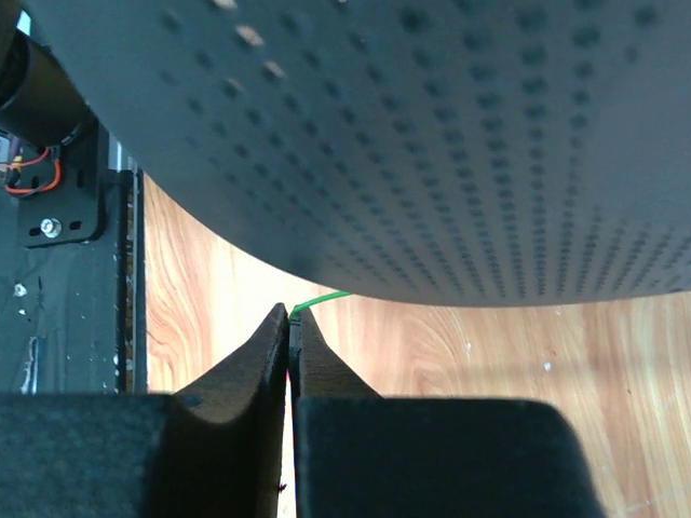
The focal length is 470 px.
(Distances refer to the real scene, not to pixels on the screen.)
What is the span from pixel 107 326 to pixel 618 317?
30.6cm

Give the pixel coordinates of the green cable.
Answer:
(324, 298)

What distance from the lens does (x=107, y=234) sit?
315mm

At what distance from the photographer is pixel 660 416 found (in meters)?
0.236

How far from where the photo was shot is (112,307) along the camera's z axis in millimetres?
305

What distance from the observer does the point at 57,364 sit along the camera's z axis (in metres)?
0.303

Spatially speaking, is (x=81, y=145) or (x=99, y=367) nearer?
(x=99, y=367)

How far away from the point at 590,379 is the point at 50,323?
33.7 cm

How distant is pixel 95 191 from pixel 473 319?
26.3 centimetres

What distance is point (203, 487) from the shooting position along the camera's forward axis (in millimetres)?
45

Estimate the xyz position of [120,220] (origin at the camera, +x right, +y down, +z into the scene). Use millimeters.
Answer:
(-158, -27, 315)

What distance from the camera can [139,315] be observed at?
30.4 cm

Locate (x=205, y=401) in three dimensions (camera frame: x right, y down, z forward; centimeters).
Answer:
(-2.2, 2.3, 7.3)

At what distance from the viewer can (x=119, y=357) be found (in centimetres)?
30.0

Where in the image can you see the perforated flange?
(462, 140)

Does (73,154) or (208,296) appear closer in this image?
(208,296)

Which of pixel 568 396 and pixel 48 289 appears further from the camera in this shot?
pixel 48 289

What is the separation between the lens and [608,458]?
23.7 cm

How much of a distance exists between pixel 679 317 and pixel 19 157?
0.434 meters
